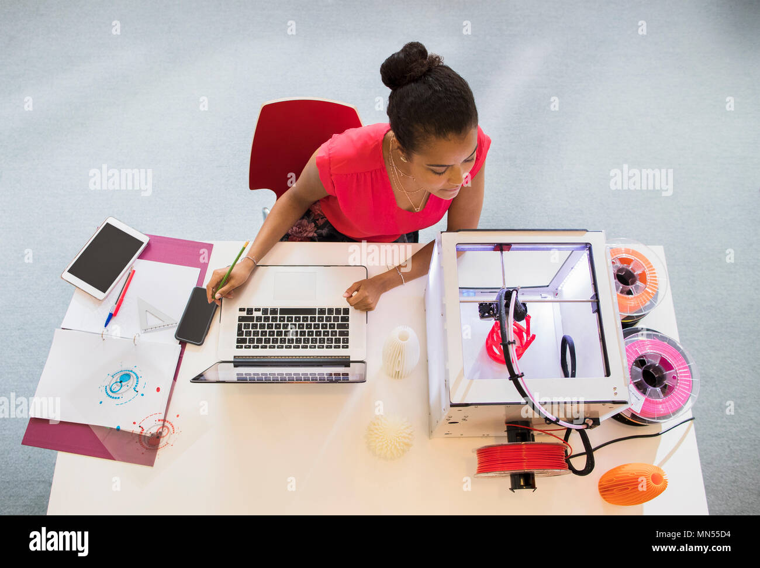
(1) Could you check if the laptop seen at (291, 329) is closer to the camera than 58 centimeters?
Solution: No
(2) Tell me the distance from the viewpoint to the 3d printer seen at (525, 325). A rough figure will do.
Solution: 116 centimeters
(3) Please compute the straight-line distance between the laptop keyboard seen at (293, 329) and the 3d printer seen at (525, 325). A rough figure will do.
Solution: 53 centimeters
